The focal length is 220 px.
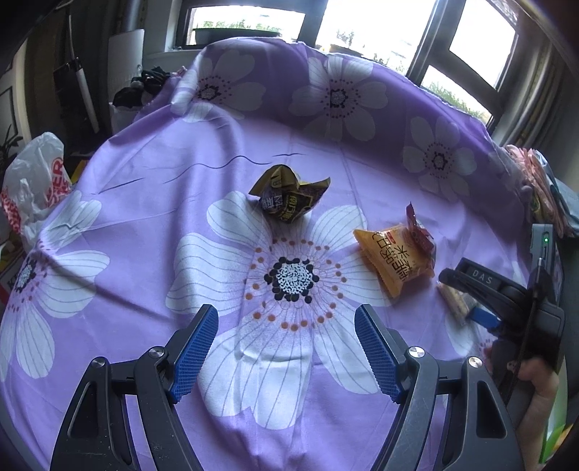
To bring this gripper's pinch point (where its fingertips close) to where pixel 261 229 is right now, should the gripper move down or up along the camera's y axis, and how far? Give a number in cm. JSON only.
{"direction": "up", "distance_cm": 5.3}

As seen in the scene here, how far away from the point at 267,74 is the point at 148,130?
0.926 feet

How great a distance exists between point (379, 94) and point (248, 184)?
0.397 meters

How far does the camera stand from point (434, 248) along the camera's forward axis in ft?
0.693

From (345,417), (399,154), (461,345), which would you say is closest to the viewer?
(345,417)

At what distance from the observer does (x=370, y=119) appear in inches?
16.65

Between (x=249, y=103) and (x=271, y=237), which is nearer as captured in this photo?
(x=271, y=237)

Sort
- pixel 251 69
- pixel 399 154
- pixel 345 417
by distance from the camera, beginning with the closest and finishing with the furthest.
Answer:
pixel 345 417
pixel 251 69
pixel 399 154

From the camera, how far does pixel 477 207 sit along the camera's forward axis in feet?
1.351

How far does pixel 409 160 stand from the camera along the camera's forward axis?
1.448ft

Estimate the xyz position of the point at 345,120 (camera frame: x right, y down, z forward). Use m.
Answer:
(0.131, -0.286, 0.431)

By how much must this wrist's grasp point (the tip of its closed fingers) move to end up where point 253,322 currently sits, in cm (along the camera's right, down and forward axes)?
(-2.5, 2.2, 3.2)

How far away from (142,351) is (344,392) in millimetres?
153

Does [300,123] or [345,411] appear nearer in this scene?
[345,411]

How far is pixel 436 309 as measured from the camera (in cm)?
20.9

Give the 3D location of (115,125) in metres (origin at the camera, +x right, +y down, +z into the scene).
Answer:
(-0.396, -0.283, 0.340)

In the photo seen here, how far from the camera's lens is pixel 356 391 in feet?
0.467

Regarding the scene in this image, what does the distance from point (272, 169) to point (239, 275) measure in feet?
0.368

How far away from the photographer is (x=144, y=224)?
189 millimetres

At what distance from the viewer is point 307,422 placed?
120mm

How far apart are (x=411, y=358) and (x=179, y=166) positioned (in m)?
0.296

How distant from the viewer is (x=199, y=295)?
150mm

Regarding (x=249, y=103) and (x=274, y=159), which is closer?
(x=274, y=159)

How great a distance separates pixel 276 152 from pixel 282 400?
1.051ft

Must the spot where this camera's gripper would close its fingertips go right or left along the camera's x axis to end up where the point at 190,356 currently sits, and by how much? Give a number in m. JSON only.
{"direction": "left", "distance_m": 0.039}

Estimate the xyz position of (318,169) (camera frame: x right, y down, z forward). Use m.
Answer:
(0.047, -0.119, 0.323)

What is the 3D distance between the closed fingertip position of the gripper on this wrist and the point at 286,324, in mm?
47
